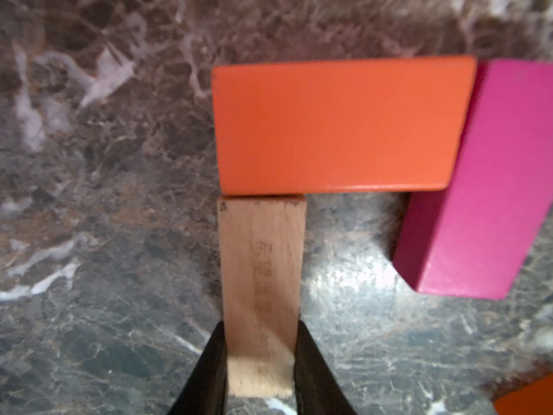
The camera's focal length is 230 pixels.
Q1. Please report the distance between the lens and the orange block located at 338,126. No need to be exact. Tell me briefly.
A1. The camera is 6 cm from the orange block located at 338,126.

Q2. is the tan block located at 262,272 thinner than 1 cm across
A2. no

Q3. Range to the tan block located at 262,272? No need to be exact. Tell me briefly.
A3. About 7 cm from the camera.

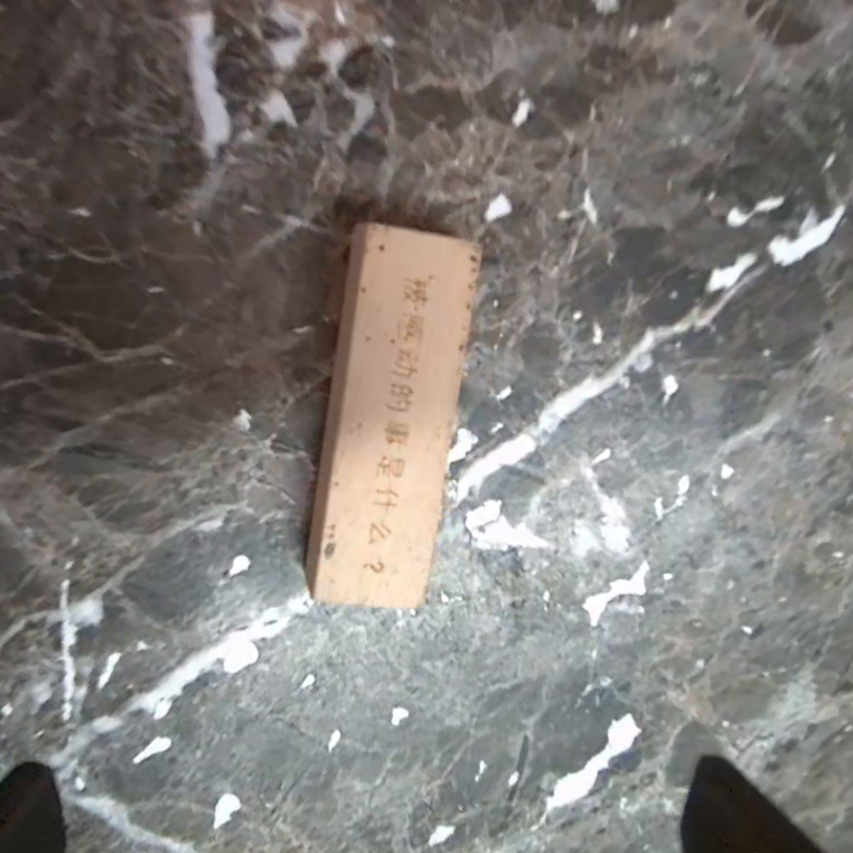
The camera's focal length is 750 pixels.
Q4. Please report the distance between the lens and the loose tan block located at 390,421. No need to be exact. Tell me briefly.
A4. The camera is 16 cm from the loose tan block located at 390,421.

Q5. is the loose tan block located at 390,421 thinner than 4 cm across
A5. yes

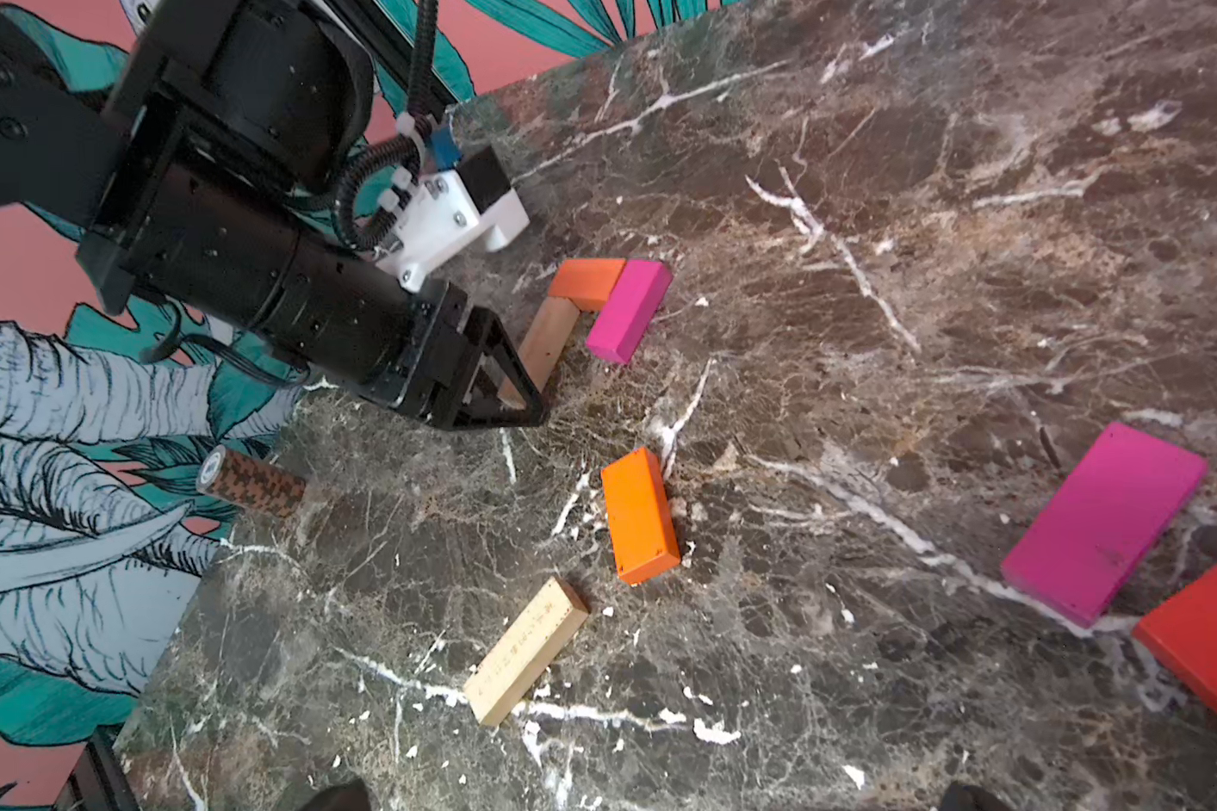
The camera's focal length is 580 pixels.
Q6. Please report the distance between the lens and the orange block located at 638,516. No need to be exact. Tell me briefly.
A6. The camera is 29 cm from the orange block located at 638,516.

Q7. is the orange block located at 638,516 thinner than 2 cm across
A7. no

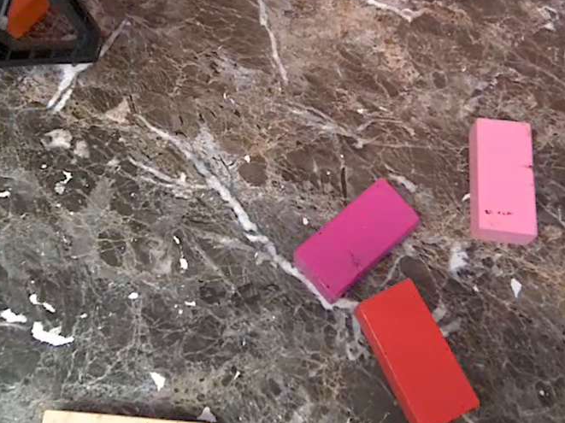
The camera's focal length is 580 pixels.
Q8. Please report the distance between the lens and the loose magenta block located at 357,239. No need to be exact. Tell me briefly.
A8. The camera is 29 cm from the loose magenta block located at 357,239.

Q9. is the loose magenta block located at 357,239 thinner than 6 cm across
A9. yes

